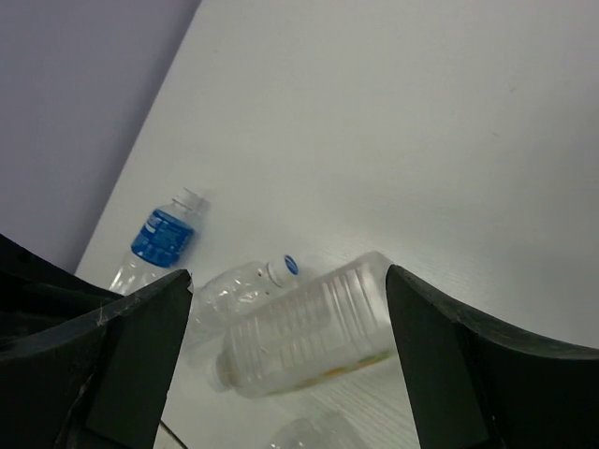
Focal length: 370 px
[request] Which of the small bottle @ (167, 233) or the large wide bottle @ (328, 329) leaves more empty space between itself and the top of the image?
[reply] The large wide bottle.
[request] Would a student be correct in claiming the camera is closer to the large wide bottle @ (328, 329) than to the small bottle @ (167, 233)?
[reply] Yes.
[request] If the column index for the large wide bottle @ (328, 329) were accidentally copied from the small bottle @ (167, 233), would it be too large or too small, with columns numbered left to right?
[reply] Too small.
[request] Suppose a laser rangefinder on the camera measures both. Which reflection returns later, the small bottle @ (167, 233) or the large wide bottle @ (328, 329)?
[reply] The small bottle.
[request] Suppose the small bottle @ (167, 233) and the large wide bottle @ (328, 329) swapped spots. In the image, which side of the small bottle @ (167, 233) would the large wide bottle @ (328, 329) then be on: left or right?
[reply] Left.
